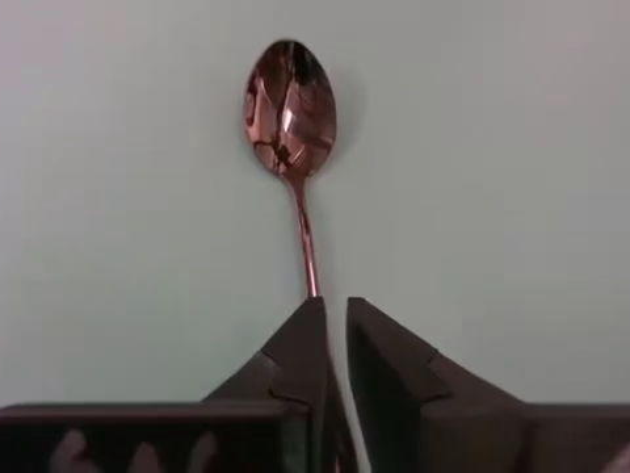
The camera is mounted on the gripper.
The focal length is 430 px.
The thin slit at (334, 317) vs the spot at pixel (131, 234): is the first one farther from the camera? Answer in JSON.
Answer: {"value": false}
